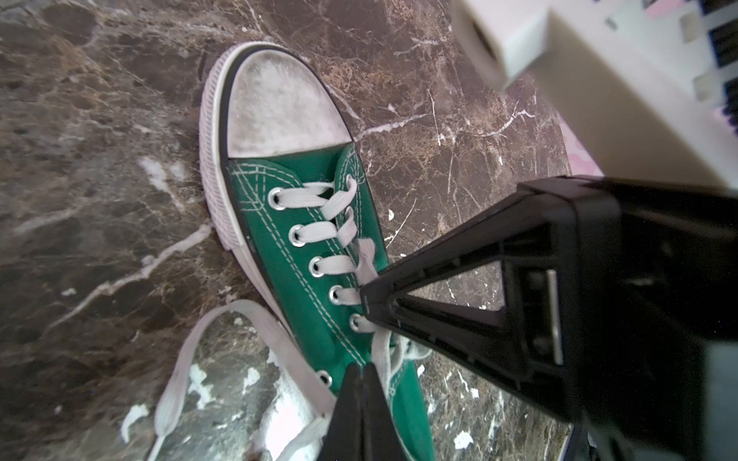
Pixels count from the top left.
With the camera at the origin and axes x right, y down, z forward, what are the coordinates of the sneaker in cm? (-3.1, -1.0, 11.8)
